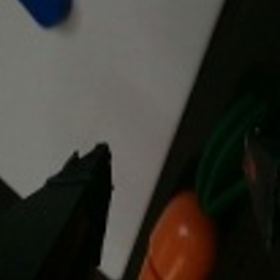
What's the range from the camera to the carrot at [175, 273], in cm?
24.0 centimetres
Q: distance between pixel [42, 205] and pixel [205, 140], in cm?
15.6 centimetres
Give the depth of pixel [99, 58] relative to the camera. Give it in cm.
26.0 centimetres
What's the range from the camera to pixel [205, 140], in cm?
24.6 centimetres
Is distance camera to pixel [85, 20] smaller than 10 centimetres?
no
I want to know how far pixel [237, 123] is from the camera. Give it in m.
0.218 metres
